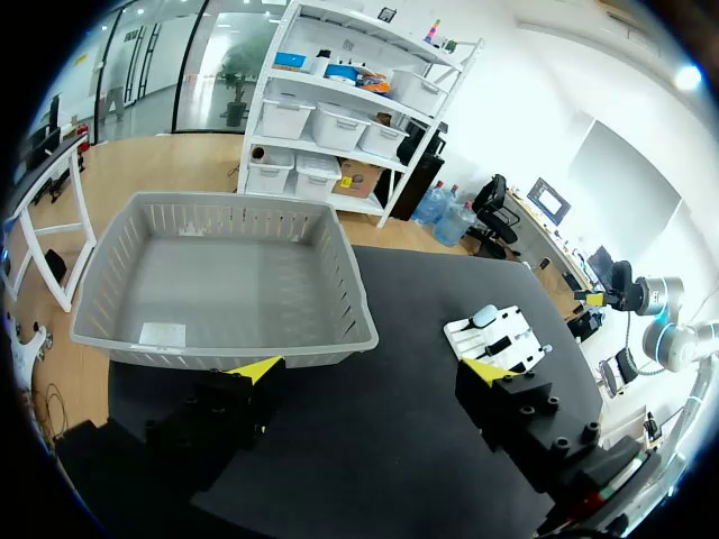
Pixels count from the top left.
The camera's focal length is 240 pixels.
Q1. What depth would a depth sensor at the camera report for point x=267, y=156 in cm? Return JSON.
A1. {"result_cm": 135.2}

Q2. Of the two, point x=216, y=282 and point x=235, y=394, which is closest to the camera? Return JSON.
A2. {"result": "point x=235, y=394"}

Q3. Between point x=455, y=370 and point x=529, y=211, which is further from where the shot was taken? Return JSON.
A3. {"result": "point x=529, y=211"}

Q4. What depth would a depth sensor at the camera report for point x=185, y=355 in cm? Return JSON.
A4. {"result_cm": 15.3}

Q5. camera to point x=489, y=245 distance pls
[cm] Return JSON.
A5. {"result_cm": 211.5}

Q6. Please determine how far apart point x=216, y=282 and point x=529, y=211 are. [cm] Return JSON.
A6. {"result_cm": 288.3}

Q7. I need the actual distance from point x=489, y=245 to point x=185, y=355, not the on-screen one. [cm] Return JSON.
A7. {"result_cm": 239.7}

